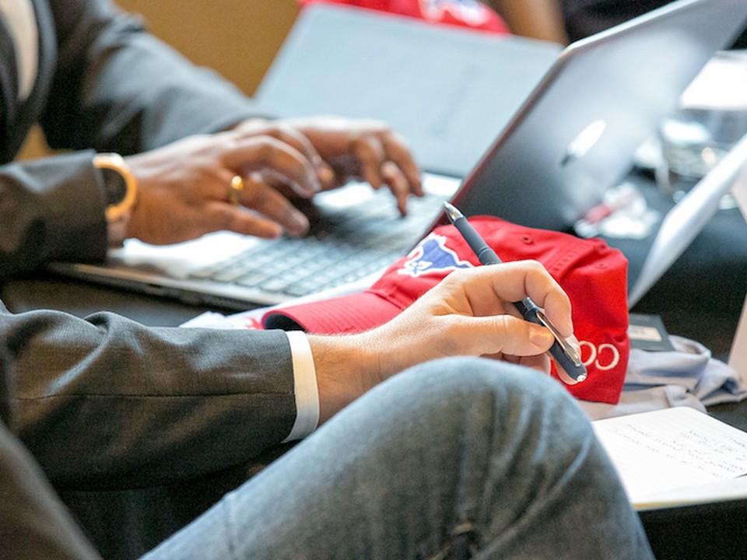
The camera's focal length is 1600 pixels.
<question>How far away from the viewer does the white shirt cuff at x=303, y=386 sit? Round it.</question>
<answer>Roughly 0.98 meters.</answer>
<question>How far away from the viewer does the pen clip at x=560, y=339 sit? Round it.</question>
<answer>Roughly 0.96 meters.</answer>
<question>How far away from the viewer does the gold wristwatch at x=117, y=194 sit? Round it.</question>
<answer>Roughly 1.31 meters.</answer>
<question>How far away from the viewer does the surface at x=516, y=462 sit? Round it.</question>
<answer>Roughly 0.85 meters.</answer>
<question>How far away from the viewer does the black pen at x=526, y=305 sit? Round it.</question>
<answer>Roughly 0.98 meters.</answer>
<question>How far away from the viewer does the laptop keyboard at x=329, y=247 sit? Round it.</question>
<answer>Roughly 1.30 meters.</answer>
